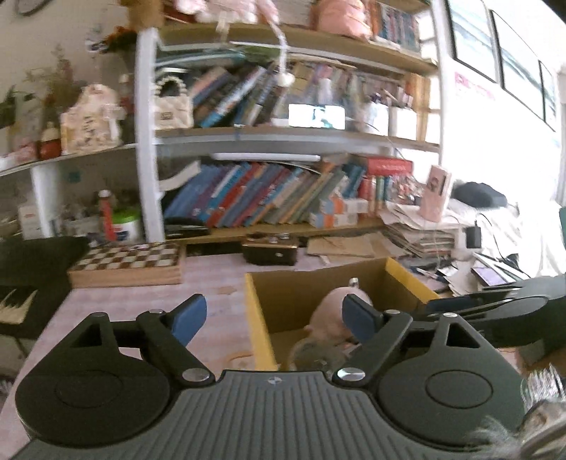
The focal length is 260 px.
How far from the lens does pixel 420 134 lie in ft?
2.60

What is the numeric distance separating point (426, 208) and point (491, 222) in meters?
0.73

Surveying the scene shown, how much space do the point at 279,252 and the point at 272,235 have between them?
0.195 ft

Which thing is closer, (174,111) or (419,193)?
(174,111)

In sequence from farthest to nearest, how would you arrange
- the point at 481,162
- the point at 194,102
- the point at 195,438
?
the point at 481,162, the point at 194,102, the point at 195,438

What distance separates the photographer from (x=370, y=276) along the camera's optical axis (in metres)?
0.41

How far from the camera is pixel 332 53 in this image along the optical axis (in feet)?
2.25

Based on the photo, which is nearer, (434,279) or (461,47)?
(434,279)

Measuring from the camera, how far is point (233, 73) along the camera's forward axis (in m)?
0.62

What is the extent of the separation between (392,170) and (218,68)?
0.66m

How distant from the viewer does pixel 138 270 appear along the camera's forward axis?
1.698 feet

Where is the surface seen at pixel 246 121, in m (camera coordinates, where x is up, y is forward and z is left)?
(0.317, 0.689, 0.074)

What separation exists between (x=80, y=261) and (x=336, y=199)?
0.74m

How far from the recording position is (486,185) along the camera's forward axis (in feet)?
3.56

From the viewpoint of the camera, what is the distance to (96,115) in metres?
0.50

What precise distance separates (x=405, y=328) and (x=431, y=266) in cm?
63.3

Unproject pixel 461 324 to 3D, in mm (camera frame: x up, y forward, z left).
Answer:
(-33, 76, -70)

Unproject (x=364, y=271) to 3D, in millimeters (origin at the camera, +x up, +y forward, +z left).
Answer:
(-58, 404, -146)

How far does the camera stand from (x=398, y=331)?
0.08 metres

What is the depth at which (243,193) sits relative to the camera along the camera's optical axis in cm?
75.5

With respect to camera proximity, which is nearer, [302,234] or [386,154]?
[302,234]

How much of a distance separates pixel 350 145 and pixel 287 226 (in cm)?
40.5

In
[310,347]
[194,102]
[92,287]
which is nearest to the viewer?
[310,347]
